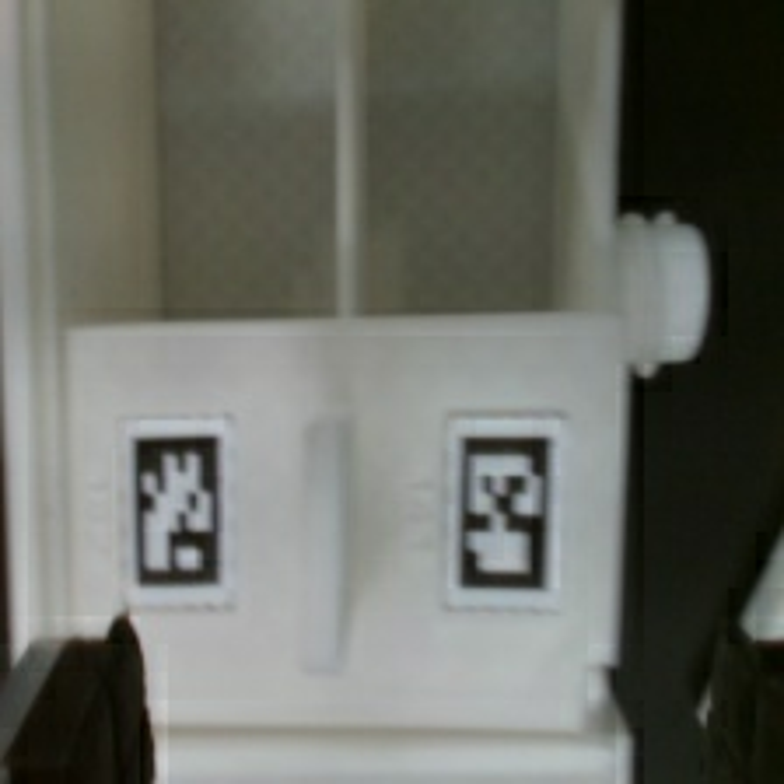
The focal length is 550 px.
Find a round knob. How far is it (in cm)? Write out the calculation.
Position in the image: (659, 281)
Opposite edges: (621, 294), (708, 294)
Size in the image = 708 - 621 = 87 px
Actual size ≈ 2.2 cm
Depth = focal length × actual size / size in the image = 550 × 2.2 / 87 = 13.9 cm
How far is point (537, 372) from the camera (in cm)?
12.1
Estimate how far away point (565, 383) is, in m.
0.121
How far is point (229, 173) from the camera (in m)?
0.175
